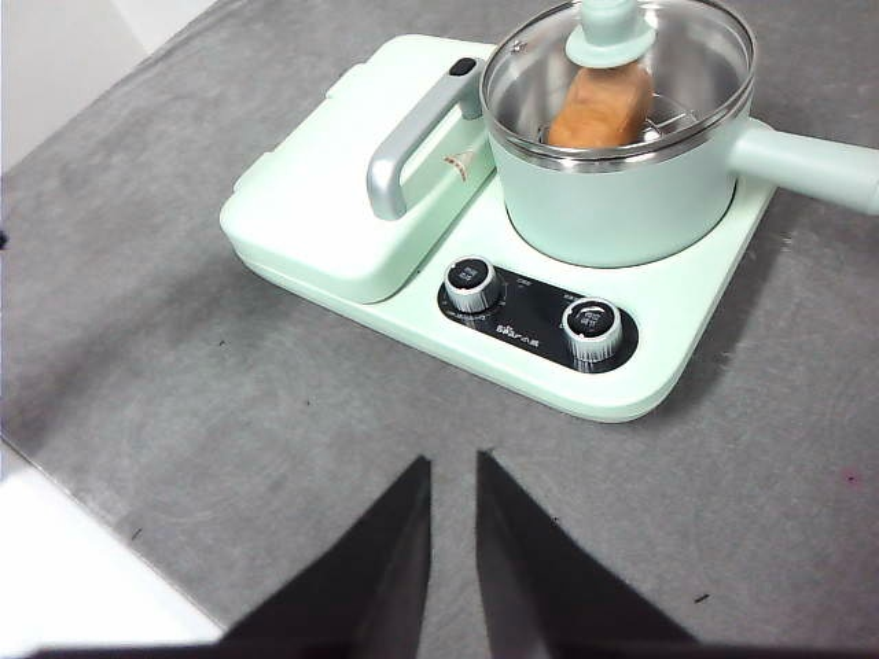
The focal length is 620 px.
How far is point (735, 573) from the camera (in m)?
0.326
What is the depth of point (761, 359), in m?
0.391
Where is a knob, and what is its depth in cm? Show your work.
Position in the image: (471, 278)
Edge pixels: (460, 260), (484, 308)
Size in the image = √((484 - 460)² + (308 - 260)²) = 54 px
Real size ≈ 3.5 cm
Depth = focal length × real size / size in the image = 620 × 3.5 / 54 = 40.2 cm
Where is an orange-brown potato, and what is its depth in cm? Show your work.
Position in the image: (606, 109)
Edge pixels: (563, 105), (650, 105)
Size in the image = 650 - 563 = 87 px
Real size ≈ 5.3 cm
Depth = focal length × real size / size in the image = 620 × 5.3 / 87 = 37.8 cm
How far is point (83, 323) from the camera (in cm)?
56.0
